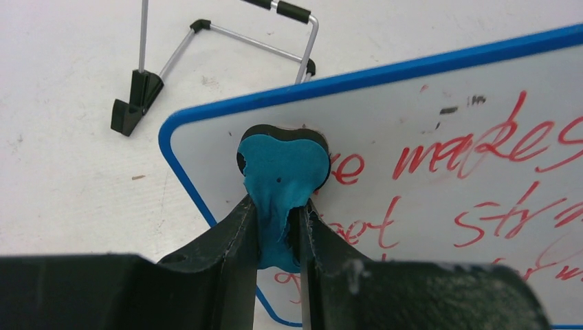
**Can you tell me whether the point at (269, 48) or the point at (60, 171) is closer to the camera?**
The point at (60, 171).

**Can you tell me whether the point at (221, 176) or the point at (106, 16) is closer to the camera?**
The point at (221, 176).

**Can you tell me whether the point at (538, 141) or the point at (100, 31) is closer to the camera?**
The point at (538, 141).

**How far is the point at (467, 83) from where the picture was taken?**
10.8 cm.

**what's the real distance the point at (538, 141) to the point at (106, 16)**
43.7 cm.

